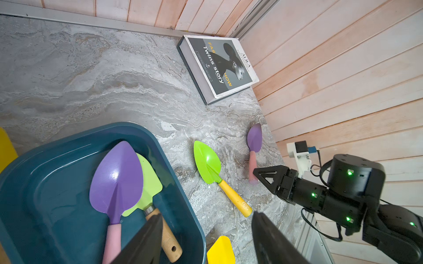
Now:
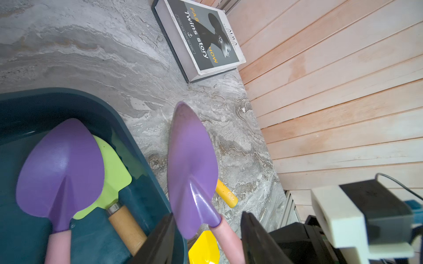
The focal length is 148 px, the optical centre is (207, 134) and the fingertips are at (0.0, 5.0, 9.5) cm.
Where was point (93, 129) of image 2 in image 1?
[136, 148]
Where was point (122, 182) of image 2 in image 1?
[155, 190]
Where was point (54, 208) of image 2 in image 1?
[110, 206]
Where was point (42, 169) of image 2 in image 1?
[104, 178]
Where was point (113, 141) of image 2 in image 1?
[150, 157]
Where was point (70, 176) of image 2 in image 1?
[120, 183]
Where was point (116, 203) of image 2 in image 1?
[151, 206]
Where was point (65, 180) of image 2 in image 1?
[117, 186]
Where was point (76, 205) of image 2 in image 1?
[124, 205]
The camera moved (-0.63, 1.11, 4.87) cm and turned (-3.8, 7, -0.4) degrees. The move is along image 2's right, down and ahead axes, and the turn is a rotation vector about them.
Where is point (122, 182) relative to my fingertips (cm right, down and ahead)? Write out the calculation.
Match in image 1: (155, 190)
Lens distortion: small
With the camera's turn undone = (155, 190) rotated by (3.8, -7, 0.4) degrees = (135, 181)
Parallax in x = 135 - 122 = 13 px
Pixels from centre = 135 - 207 = -72 px
Depth = (focal length * move right - pixels from centre * move ahead) / parallax = (148 * (-0.63) - (-72) * 4.87) / 13 = (-93.24 - (-350.64)) / 13 = 257.4 / 13 = 19.8 cm
Right of the camera ~ -11.4 cm
Down from the camera ~ 6.0 cm
From the fingertips = (right, down, depth) - fingertips = (-11.4, 6.0, 19.8) - (0.0, 5.0, 9.5) = (-11.4, 1.0, 10.3) cm
Is that point where the fingertips would close? no
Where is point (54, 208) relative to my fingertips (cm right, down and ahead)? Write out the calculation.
Match in image 1: (110, 206)
Lens distortion: small
With the camera's turn undone = (110, 206) rotated by (3.8, -7, 0.4) degrees = (85, 199)
Parallax in x = 85 - 54 = 31 px
Pixels from centre = 85 - 207 = -122 px
Depth = (focal length * move right - pixels from centre * move ahead) / parallax = (148 * (-0.63) - (-122) * 4.87) / 31 = (-93.24 - (-594.14)) / 31 = 500.9 / 31 = 16.2 cm
Right of the camera ~ -16.9 cm
Down from the camera ~ 7.5 cm
From the fingertips = (right, down, depth) - fingertips = (-16.9, 7.5, 16.2) - (0.0, 5.0, 9.5) = (-16.9, 2.5, 6.7) cm
Is that point where the fingertips would close? no
